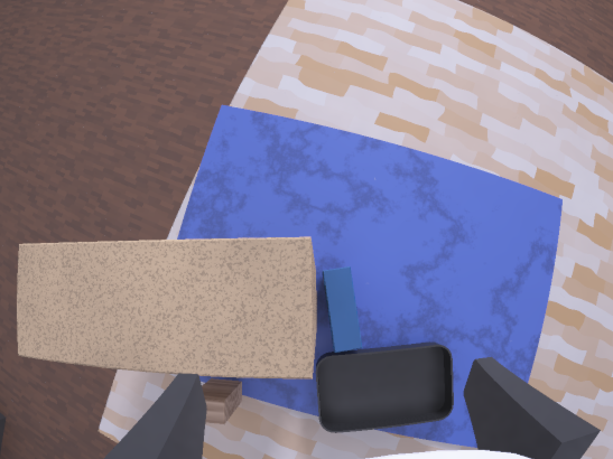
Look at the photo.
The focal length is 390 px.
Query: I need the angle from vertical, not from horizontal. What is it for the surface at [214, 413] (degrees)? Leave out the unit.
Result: 90
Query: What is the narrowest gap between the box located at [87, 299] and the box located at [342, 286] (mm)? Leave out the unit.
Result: 6
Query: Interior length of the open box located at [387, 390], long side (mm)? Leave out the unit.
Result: 118
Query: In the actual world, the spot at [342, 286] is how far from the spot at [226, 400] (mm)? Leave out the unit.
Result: 128
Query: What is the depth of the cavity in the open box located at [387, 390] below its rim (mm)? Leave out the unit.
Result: 21
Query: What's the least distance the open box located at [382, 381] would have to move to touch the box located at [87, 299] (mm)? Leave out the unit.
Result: 24
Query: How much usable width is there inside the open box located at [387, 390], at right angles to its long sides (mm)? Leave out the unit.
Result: 67
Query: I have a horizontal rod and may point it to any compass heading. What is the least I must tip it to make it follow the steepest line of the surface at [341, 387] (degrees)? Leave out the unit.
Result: 0
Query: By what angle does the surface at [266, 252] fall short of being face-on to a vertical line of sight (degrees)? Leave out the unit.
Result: 0
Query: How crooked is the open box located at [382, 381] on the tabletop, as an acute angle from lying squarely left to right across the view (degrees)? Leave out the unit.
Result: 4
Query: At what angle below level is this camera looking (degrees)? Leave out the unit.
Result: 80
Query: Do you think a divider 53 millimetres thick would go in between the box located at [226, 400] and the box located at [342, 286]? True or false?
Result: True.
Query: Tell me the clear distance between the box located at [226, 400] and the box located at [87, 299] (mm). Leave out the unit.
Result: 49
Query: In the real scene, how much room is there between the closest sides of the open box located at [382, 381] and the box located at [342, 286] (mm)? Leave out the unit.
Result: 6
